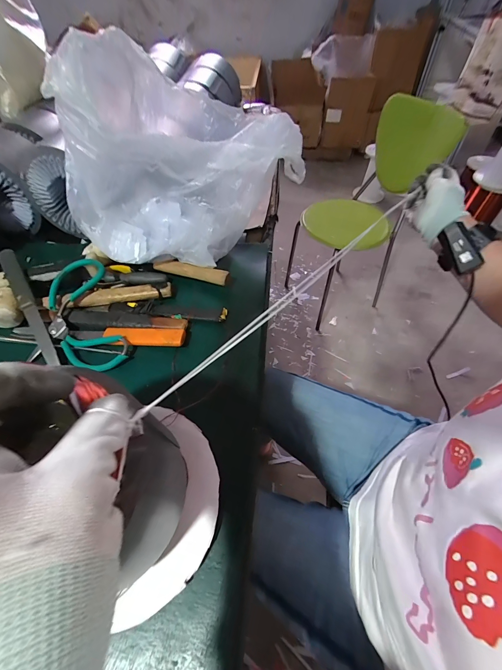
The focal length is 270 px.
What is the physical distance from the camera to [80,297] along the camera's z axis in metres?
0.43

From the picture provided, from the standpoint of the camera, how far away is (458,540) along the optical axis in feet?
0.63

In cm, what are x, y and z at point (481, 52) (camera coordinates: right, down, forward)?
(118.7, -141.9, 152.9)

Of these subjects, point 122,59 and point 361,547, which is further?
point 122,59

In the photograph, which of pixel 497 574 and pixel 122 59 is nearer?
pixel 497 574

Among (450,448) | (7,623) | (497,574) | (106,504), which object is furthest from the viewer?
(450,448)

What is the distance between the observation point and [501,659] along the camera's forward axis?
131 millimetres

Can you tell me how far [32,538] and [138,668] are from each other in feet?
0.81

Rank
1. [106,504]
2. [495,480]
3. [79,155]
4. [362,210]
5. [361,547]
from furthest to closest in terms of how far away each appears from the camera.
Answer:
[362,210] > [79,155] > [361,547] > [495,480] > [106,504]

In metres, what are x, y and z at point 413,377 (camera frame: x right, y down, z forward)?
(0.737, 0.204, 1.216)

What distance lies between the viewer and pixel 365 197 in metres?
2.33

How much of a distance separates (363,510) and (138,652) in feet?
0.95

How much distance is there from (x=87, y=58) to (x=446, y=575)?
638 mm

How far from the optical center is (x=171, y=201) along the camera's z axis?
479 millimetres

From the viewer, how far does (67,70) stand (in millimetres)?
351

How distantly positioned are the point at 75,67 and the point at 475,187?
2.36 metres

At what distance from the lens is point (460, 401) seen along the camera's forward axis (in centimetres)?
117.2

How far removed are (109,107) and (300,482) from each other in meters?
1.08

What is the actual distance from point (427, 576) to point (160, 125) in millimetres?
648

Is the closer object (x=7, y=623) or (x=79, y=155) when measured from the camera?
(x=7, y=623)

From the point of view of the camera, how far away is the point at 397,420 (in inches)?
19.26

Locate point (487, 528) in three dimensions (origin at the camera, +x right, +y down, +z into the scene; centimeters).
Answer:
(16.6, 13.7, 17.8)

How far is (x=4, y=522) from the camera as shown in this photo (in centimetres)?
8.3
